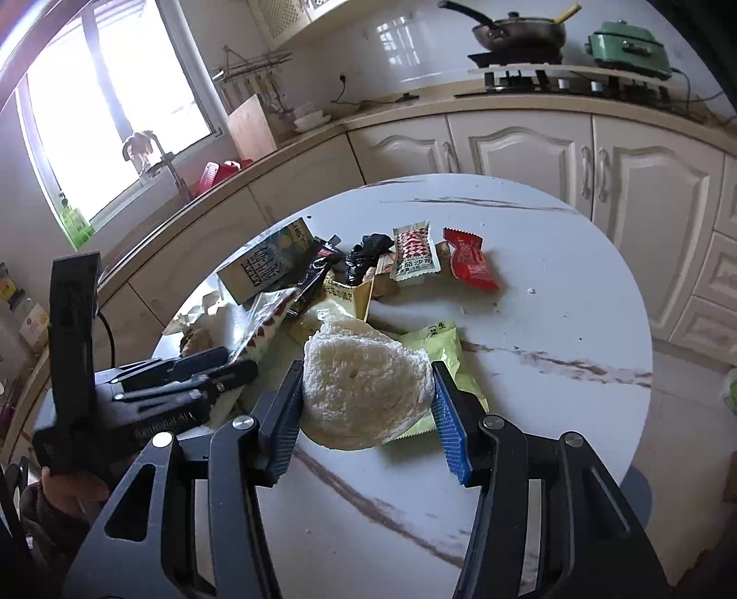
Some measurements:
I want to know how far the lime-green sachet at column 437, row 350 is from the camera. Answer: 17.2 centimeters
How far into the scene is the spot at pixel column 600, row 189, counting from the camera? Answer: 49.6 centimeters
How much extra distance from the camera does the spot at pixel column 401, row 63 have compared with the spot at pixel column 383, row 274? Answer: 80.5 centimeters
